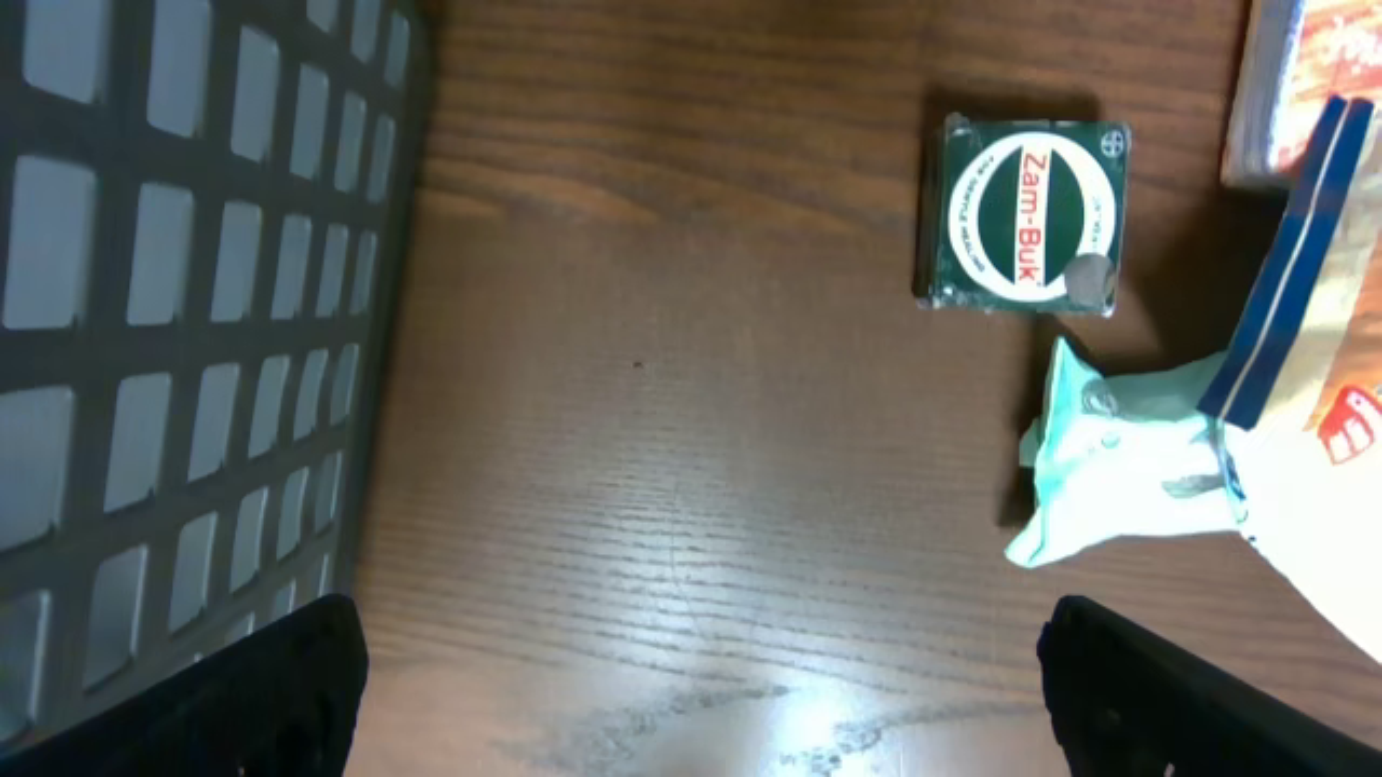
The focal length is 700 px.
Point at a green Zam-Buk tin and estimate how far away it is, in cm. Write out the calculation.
Location: (1024, 191)
Endpoints: (925, 209), (1121, 220)
Span in the image = sqrt((1121 - 925)^2 + (220 - 209)^2) = 196 px
Actual span ≈ 6.3 cm
Distance = focal length * actual span / span in the image = 700 * 6.3 / 196 = 22.5 cm
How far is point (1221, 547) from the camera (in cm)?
26.6
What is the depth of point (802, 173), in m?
0.261
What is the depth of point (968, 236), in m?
0.234
